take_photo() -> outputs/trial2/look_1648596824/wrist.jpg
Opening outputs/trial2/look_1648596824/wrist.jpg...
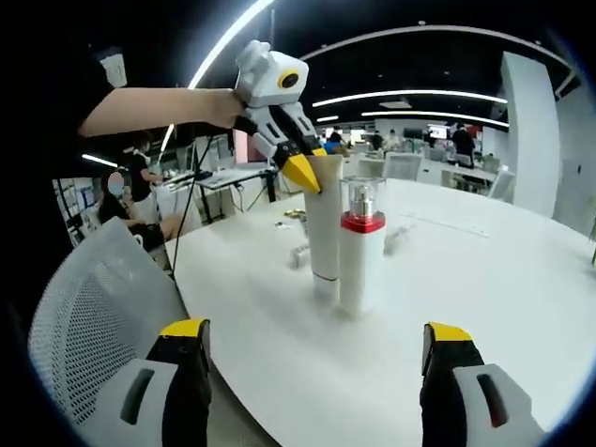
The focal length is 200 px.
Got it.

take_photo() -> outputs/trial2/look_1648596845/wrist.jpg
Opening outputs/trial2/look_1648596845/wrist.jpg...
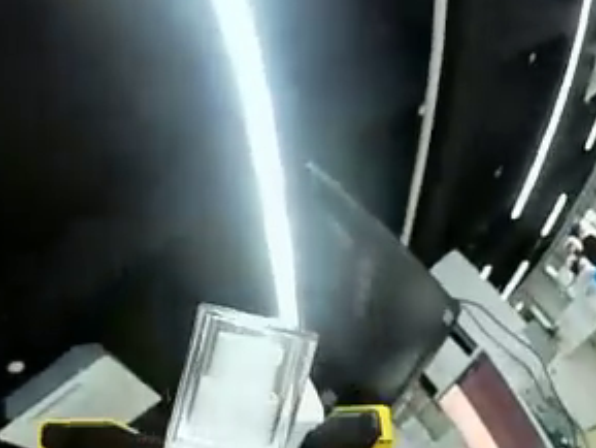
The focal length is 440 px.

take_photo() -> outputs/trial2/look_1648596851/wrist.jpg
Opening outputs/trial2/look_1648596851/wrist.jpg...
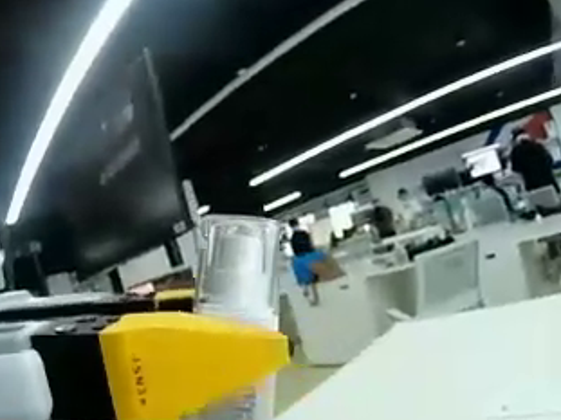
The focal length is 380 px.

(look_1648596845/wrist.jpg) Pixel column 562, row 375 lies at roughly 309.3 centimeters from the camera.
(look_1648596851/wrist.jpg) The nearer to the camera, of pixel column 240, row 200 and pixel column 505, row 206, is pixel column 505, row 206.
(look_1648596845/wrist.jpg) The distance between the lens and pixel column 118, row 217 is 232.9 centimeters.
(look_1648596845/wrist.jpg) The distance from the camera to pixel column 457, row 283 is 475.4 centimeters.
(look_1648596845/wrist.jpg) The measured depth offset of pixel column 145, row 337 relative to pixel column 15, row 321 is 78.5 centimeters.
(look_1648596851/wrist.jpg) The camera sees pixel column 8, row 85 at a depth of 212.1 centimeters.
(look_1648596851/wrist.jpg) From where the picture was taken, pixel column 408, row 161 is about 550.5 centimeters away.
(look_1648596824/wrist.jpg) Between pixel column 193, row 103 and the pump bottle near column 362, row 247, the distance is 27.9 centimeters.
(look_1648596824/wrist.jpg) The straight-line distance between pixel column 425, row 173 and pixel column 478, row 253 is 205.6 centimeters.
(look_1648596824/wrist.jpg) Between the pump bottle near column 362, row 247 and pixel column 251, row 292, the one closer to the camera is the pump bottle near column 362, row 247.
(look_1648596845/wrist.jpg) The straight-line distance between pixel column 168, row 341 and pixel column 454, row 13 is 338.3 centimeters.
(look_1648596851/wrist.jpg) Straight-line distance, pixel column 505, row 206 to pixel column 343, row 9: 261.5 centimeters.
